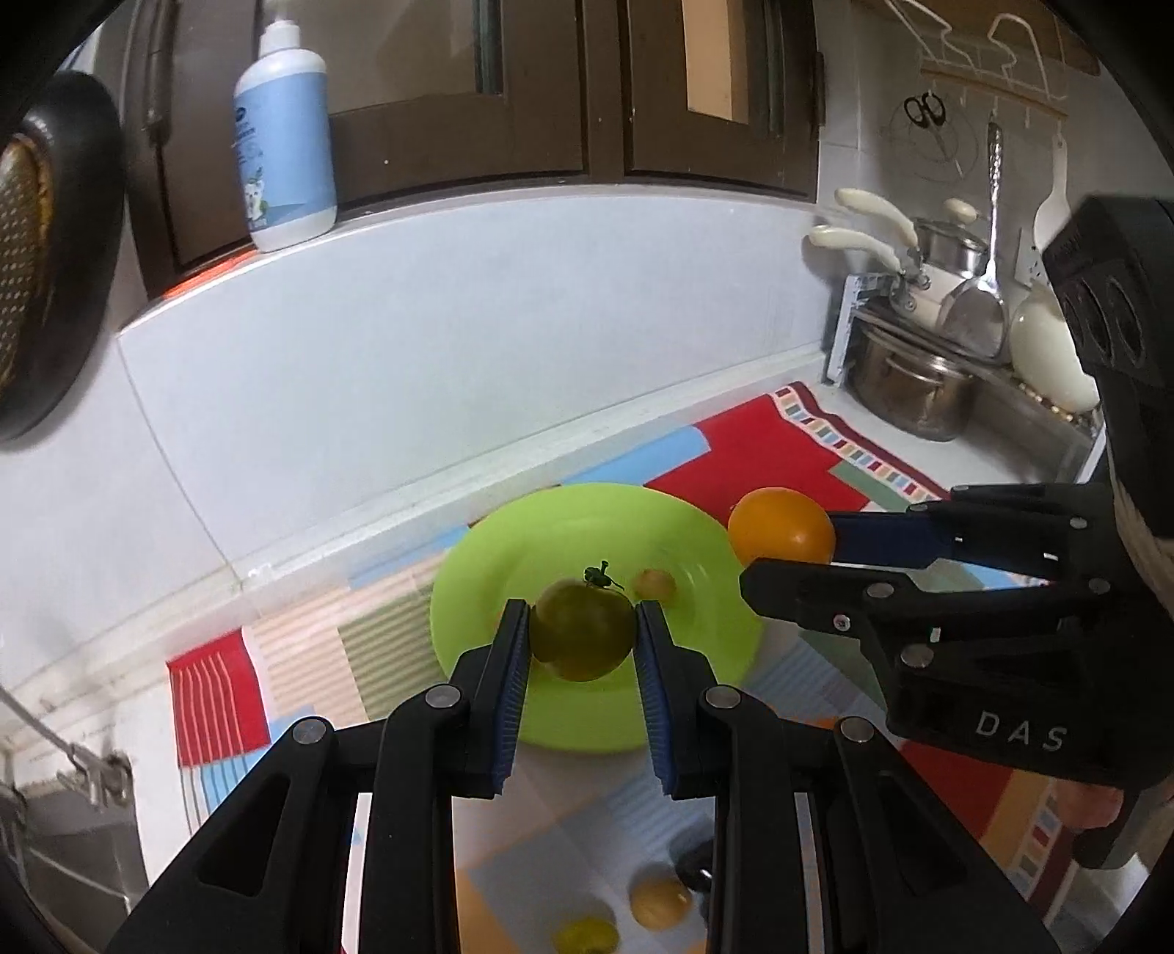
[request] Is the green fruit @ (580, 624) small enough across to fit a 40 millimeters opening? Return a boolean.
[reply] True
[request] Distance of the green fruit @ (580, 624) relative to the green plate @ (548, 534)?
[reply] Around 237 millimeters.
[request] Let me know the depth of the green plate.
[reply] Around 340 millimeters.
